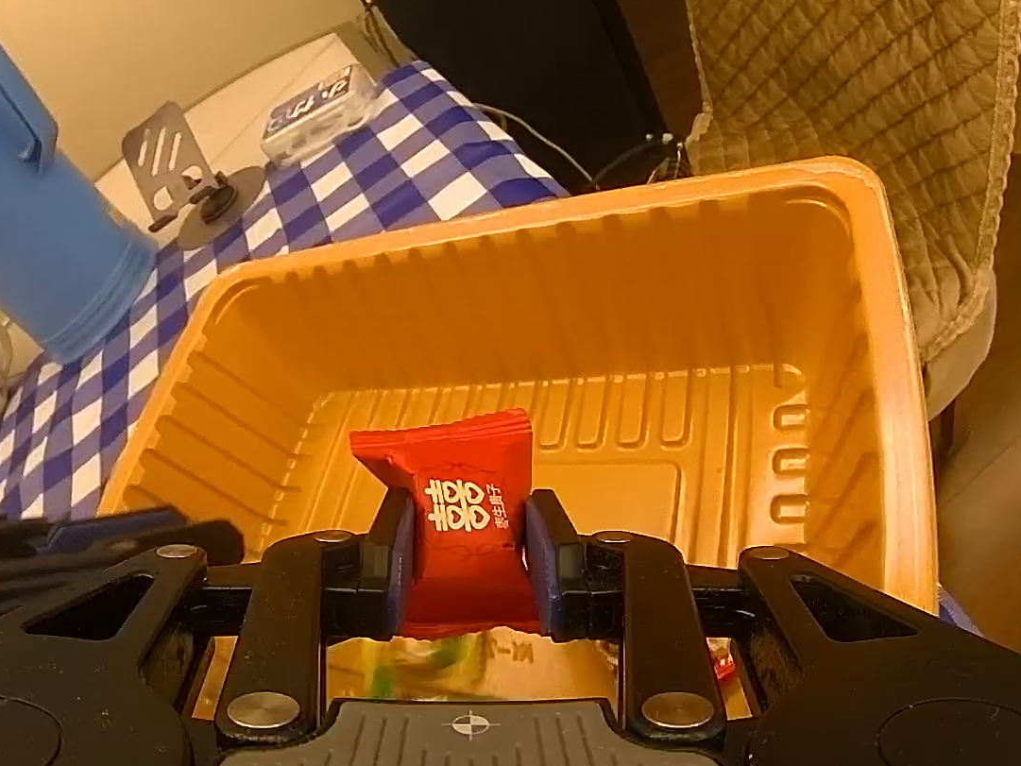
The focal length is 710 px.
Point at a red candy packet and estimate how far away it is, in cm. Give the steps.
Location: (463, 469)
Edge pixels: (440, 425), (452, 635)
Span in pixels = sqrt((452 - 440)^2 + (635 - 425)^2) = 210 px
Physical span: about 4.4 cm
Depth = focal length * physical span / span in pixels = 710 * 4.4 / 210 = 14.9 cm
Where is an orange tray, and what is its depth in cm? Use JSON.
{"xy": [705, 346], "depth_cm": 23.6}
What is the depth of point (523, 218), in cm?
23.4
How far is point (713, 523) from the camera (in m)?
0.208
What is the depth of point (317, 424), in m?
0.318
